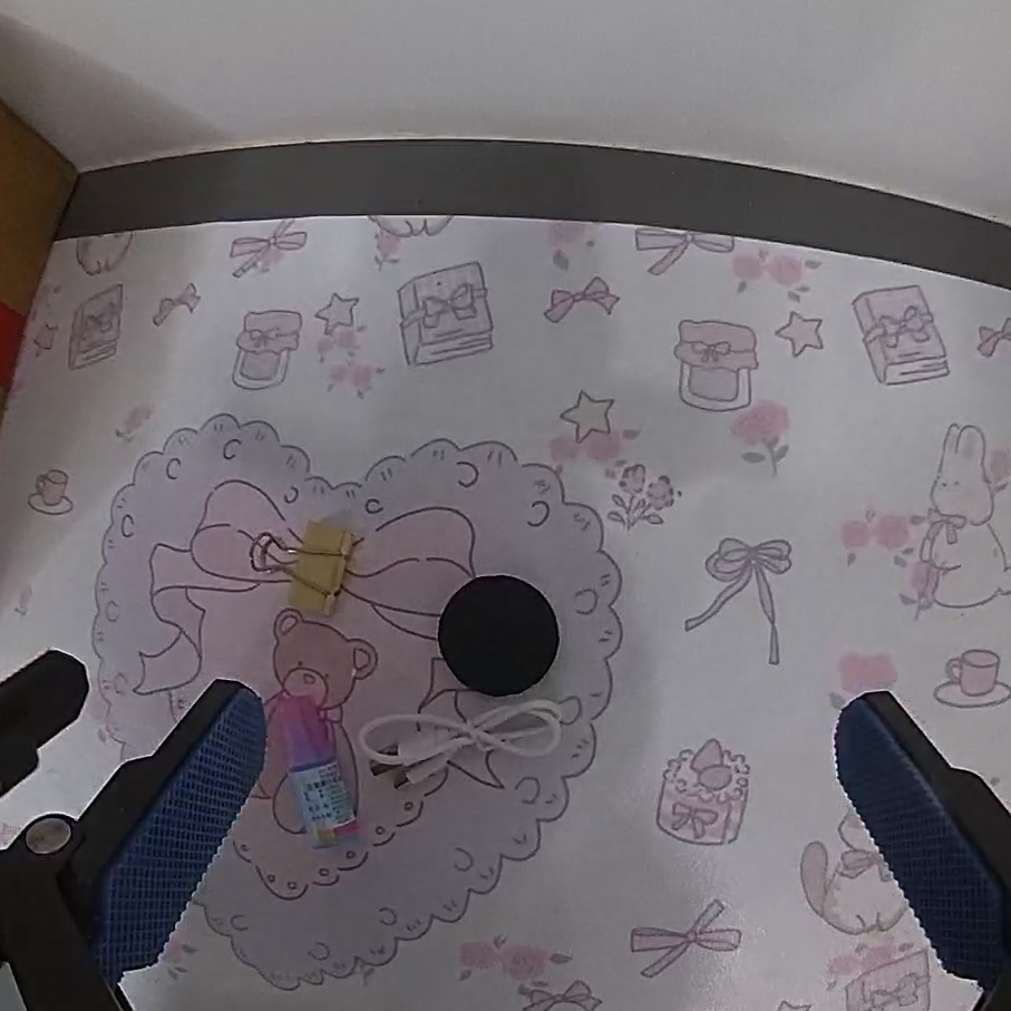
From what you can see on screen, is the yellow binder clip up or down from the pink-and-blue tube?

Up.

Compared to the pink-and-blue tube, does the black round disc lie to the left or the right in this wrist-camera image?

Right.

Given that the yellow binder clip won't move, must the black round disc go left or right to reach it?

Left.

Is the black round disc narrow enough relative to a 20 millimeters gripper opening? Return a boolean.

False

